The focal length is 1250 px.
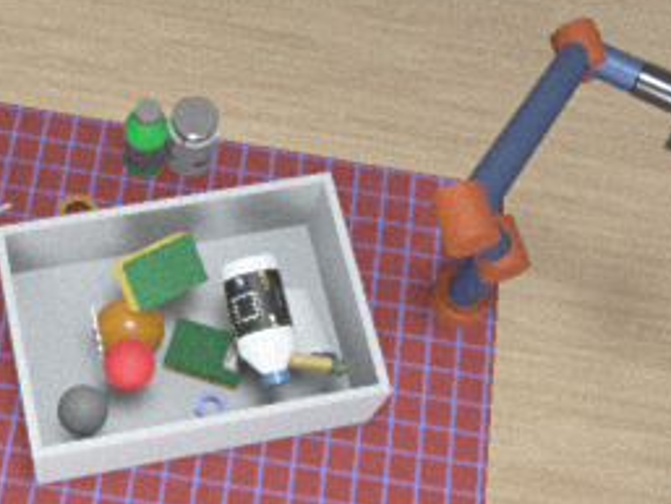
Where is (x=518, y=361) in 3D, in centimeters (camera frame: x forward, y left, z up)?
(251.0, -35.4, -21.6)

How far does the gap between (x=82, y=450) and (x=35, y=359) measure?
0.608 ft

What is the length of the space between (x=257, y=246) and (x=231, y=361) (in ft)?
0.56

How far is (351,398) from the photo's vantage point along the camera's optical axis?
4.320 ft

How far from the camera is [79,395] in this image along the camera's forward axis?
1324mm

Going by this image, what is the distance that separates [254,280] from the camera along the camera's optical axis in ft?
4.35

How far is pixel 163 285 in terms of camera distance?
1.33 m

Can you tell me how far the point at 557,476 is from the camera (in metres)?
2.43

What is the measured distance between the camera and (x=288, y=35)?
270.8 cm

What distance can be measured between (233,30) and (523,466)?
3.557ft

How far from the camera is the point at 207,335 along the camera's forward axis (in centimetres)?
140.9

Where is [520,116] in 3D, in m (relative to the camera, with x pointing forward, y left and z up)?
(1.362, -0.193, 0.142)

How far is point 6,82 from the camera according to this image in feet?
8.34
